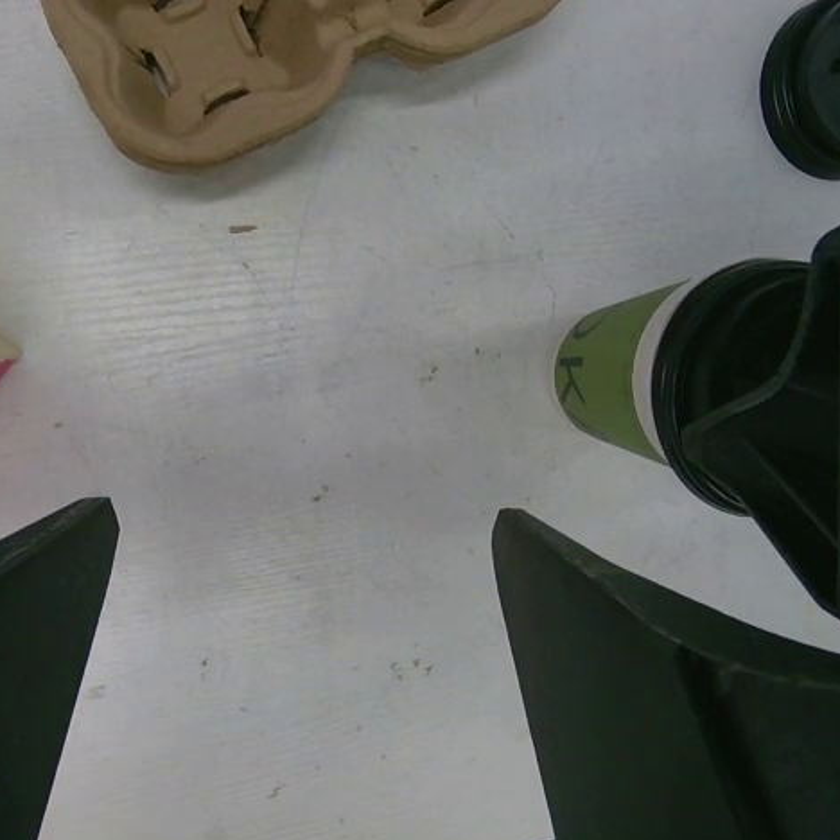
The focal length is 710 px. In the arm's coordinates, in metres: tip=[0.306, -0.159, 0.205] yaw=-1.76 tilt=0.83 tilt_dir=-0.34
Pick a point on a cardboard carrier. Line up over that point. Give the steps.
Cardboard carrier: pixel (275, 54)
Going straight down, the gripper lands at: (252, 446)
Error right in the image ≈ 0.008 m
Error up in the image ≈ 0.171 m
Image right, in the arm's axes = (cos(yaw), sin(yaw)) = (cos(-1.76), sin(-1.76)) = (-0.188, -0.982)
Image up, in the arm's axes = (-sin(yaw), cos(yaw)) = (0.982, -0.188)
Move = error right × image right + error up × image up = 0.008 × (-0.188, -0.982) + 0.171 × (0.982, -0.188) = (0.166, -0.040) m
Goal = tip + move = (0.306, -0.159) + (0.166, -0.040) = (0.472, -0.199) m
Length of the move = √(0.166² + (-0.040)²) = 0.171 m
Lined up to begin with (within 0.02 m)? 0.171 ≥ 0.02, so no
